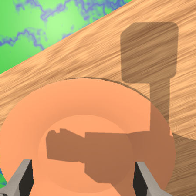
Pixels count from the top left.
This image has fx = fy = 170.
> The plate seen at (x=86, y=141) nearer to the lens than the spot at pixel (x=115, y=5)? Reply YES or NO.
NO
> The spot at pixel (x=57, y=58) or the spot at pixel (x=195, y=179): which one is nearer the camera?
spot at pixel (x=57, y=58)
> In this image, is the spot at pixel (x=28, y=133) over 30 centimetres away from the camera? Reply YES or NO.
NO
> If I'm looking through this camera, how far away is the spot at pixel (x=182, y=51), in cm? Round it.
16
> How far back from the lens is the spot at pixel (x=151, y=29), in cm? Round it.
16
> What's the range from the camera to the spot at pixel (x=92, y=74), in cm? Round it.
17
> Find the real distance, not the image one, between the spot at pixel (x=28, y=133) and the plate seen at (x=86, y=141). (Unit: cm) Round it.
7
